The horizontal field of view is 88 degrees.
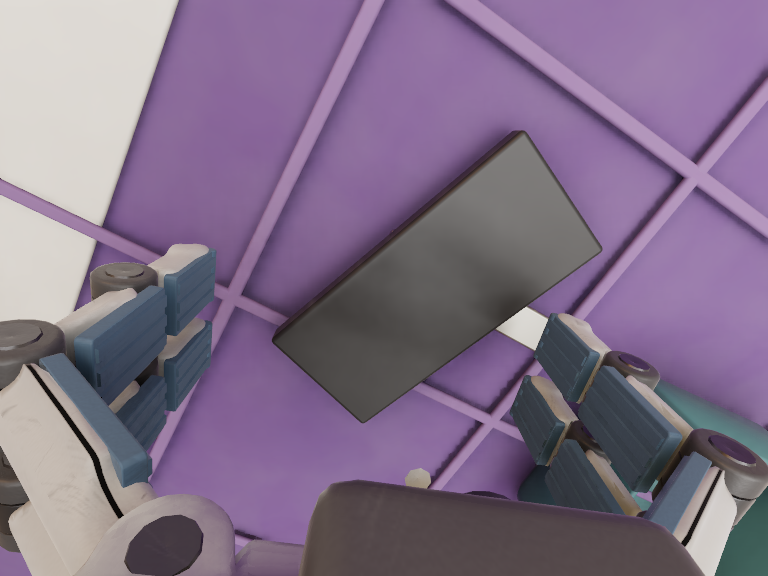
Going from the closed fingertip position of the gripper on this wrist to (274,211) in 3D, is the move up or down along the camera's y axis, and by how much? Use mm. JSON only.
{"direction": "up", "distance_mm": 49}

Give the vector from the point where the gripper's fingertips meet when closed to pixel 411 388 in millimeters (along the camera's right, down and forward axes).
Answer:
(15, 26, 30)

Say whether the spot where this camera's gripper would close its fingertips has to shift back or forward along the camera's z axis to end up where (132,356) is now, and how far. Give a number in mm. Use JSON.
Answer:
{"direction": "back", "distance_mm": 58}

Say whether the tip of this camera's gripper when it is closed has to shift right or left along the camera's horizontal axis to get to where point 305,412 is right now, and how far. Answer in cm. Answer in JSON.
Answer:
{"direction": "left", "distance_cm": 3.7}

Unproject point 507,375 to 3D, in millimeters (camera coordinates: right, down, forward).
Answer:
(61, 43, 196)

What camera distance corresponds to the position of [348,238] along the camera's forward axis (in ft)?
0.55

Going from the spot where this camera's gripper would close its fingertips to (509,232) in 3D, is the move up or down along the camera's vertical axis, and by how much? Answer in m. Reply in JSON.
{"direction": "up", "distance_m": 0.041}

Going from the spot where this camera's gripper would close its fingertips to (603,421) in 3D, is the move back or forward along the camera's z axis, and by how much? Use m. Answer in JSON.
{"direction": "back", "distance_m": 0.038}

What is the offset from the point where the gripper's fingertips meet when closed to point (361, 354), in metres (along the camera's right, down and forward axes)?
(-0.007, 0.010, 0.022)

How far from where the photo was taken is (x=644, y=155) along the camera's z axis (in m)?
0.16

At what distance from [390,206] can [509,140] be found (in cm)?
5.1

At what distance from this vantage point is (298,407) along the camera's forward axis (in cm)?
19.9

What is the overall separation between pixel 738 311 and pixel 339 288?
0.19m

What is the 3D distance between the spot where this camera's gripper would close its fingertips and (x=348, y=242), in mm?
45

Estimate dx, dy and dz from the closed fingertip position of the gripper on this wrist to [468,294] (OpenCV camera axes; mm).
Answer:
(37, -16, 14)

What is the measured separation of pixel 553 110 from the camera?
0.497 ft

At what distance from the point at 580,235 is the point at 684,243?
57 millimetres

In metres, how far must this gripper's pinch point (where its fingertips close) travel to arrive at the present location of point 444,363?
0.04

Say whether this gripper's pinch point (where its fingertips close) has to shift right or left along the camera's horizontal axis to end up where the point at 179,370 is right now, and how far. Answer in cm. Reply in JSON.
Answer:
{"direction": "left", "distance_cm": 6.0}

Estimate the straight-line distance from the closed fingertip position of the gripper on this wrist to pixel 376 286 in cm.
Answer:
2.2
